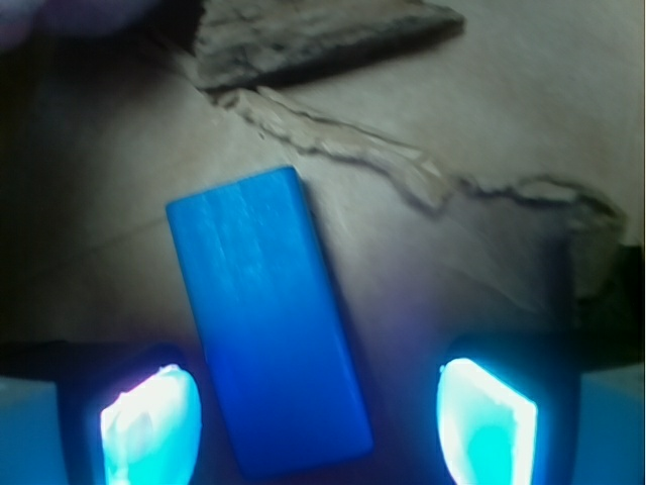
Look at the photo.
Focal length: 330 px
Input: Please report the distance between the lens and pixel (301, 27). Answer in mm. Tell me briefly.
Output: Relative to the camera, pixel (301, 27) sits at a depth of 74 millimeters.
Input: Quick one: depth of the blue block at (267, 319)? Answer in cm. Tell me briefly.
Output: The blue block at (267, 319) has a depth from the camera of 7.4 centimeters.
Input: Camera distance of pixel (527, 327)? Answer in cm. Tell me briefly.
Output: The distance between the lens and pixel (527, 327) is 8.4 centimeters.
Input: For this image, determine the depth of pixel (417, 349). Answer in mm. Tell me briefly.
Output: Pixel (417, 349) is at a depth of 85 millimeters.
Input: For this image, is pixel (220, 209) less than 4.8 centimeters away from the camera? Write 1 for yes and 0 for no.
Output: 0
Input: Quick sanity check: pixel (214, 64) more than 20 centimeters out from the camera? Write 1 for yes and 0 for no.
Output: 0
